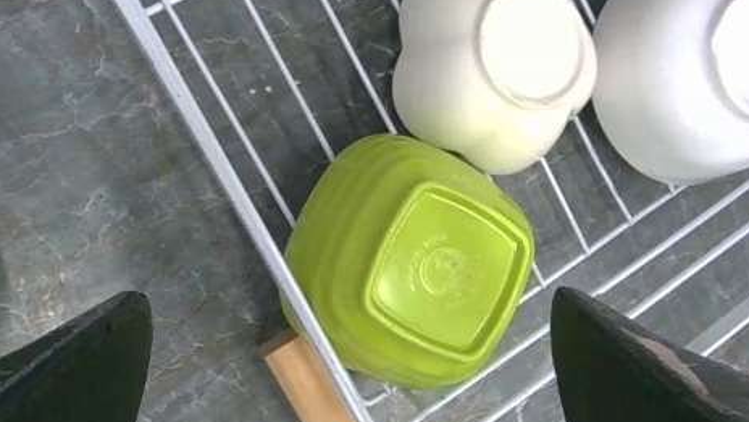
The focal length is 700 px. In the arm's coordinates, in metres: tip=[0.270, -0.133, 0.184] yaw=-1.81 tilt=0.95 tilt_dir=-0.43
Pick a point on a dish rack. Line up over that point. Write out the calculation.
Dish rack: at (694, 254)
Spot straight below the gripper: (285, 284)
Gap right in the image ≈ 0.245 m
Gap up in the image ≈ 0.006 m
Image right, in the arm's axes = (cos(yaw), sin(yaw)) = (cos(-1.81), sin(-1.81)) = (-0.237, -0.972)
Image up, in the arm's axes = (-sin(yaw), cos(yaw)) = (0.972, -0.237)
Move = gap right × image right + gap up × image up = 0.245 × (-0.237, -0.972) + 0.006 × (0.972, -0.237) = (-0.052, -0.240) m
New position = tip + move = (0.270, -0.133) + (-0.052, -0.240) = (0.218, -0.373) m
Distance to move = √((-0.052)² + (-0.240)²) = 0.246 m
Lined up already (within 0.02 m)? 0.246 ≥ 0.02, so no
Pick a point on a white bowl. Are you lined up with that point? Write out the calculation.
White bowl: at (704, 34)
Spot straight below the gripper: (285, 284)
Gap right in the image ≈ 0.184 m
Gap up in the image ≈ 0.102 m
Image right, in the arm's axes = (cos(yaw), sin(yaw)) = (cos(-1.81), sin(-1.81)) = (-0.237, -0.972)
Image up, in the arm's axes = (-sin(yaw), cos(yaw)) = (0.972, -0.237)
Move = gap right × image right + gap up × image up = 0.184 × (-0.237, -0.972) + 0.102 × (0.972, -0.237) = (0.056, -0.203) m
New position = tip + move = (0.270, -0.133) + (0.056, -0.203) = (0.326, -0.336) m
Distance to move = √(0.056² + (-0.203)²) = 0.211 m
Lined up (within 0.02 m)? 0.211 ≥ 0.02, so no
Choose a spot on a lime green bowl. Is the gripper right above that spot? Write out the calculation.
Lime green bowl: at (409, 253)
Spot straight below the gripper: (285, 284)
Gap right in the image ≈ 0.051 m
Gap up in the image ≈ 0.010 m
Image right, in the arm's axes = (cos(yaw), sin(yaw)) = (cos(-1.81), sin(-1.81)) = (-0.237, -0.972)
Image up, in the arm's axes = (-sin(yaw), cos(yaw)) = (0.972, -0.237)
Move = gap right × image right + gap up × image up = 0.051 × (-0.237, -0.972) + 0.010 × (0.972, -0.237) = (-0.002, -0.052) m
New position = tip + move = (0.270, -0.133) + (-0.002, -0.052) = (0.268, -0.185) m
Distance to move = √((-0.002)² + (-0.052)²) = 0.052 m
Lined up (within 0.02 m)? 0.052 ≥ 0.02, so no
